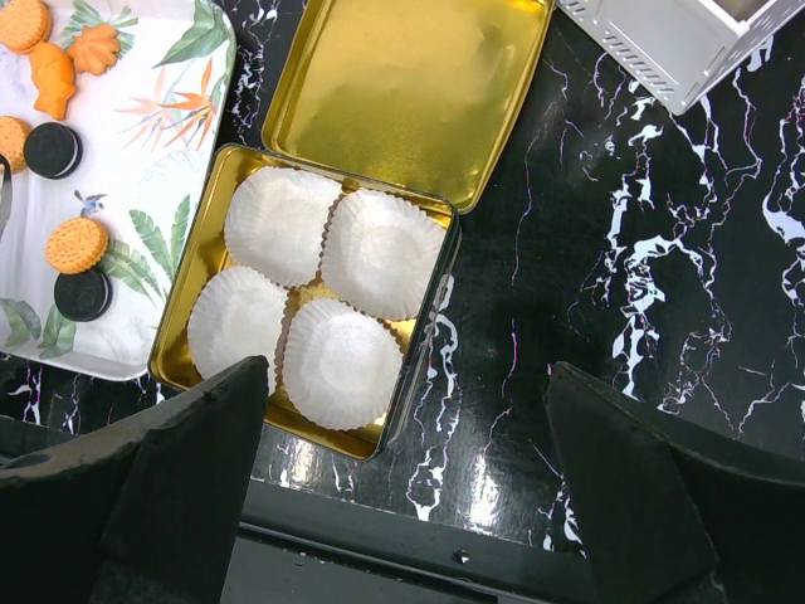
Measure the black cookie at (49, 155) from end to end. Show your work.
True size ≈ 4.5 cm
Endpoints: (40, 175), (65, 126)
Size in the image = sqrt((65 - 40)^2 + (175 - 126)^2) = 55 px
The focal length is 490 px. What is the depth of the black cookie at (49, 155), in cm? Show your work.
Distance from the camera = focal length * true size / size in the image = 490 * 4.5 / 55 = 40.1 cm
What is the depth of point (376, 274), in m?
0.346
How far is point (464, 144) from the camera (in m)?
0.348
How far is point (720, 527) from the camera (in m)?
0.065
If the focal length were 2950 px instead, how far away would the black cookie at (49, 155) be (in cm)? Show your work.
Distance from the camera = focal length * true size / size in the image = 2950 * 4.5 / 55 = 241.4 cm
